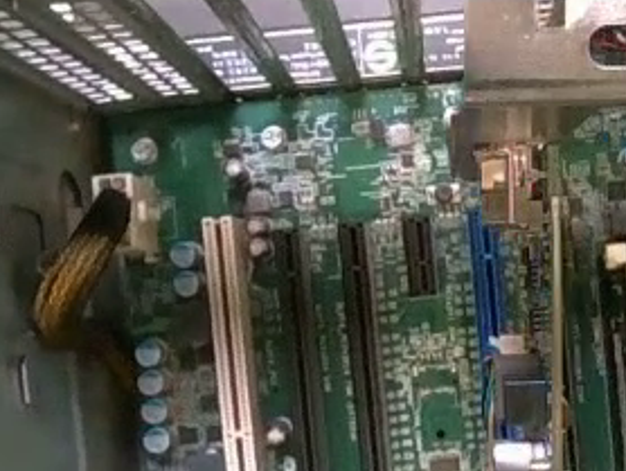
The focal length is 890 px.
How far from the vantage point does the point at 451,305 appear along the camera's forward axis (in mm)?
280

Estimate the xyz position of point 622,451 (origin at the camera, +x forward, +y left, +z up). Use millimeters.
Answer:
(266, -98, -68)

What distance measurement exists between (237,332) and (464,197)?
83 mm

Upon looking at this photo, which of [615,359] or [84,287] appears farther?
[615,359]

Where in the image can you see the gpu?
(552, 368)

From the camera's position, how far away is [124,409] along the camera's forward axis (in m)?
0.290

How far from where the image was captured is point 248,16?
224mm

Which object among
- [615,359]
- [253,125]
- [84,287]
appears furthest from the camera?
[253,125]

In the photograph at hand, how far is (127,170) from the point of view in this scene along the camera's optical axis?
0.299m

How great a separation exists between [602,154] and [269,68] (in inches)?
4.20

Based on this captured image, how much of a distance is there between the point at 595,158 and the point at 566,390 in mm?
75

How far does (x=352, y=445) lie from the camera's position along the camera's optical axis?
0.280 metres

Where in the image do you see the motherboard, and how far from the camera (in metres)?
(379, 188), 0.287 metres

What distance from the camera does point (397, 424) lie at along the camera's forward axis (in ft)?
0.915

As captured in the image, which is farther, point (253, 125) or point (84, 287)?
point (253, 125)

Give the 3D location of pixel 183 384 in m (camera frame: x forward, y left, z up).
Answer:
(0.288, 0.041, -0.048)

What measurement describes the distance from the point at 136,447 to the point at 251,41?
133 mm

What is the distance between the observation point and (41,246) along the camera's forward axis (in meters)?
0.261

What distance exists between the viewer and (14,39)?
8.78 inches
